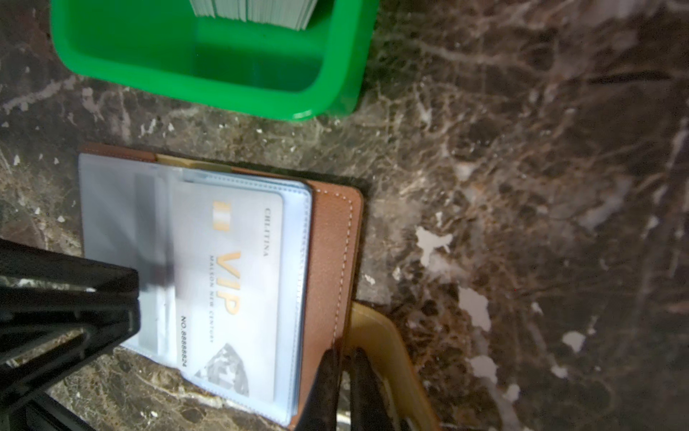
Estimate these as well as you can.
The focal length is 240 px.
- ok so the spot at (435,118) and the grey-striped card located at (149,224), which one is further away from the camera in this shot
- The grey-striped card located at (149,224).
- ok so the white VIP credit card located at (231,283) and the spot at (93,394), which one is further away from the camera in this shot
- The spot at (93,394).
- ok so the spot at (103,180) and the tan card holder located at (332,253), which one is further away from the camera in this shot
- The spot at (103,180).
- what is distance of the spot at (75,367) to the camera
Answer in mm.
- Roughly 85 mm.
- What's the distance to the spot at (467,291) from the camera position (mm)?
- Roughly 82 mm.
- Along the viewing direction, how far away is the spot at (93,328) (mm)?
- Roughly 86 mm.
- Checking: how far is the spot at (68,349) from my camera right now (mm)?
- Roughly 84 mm.
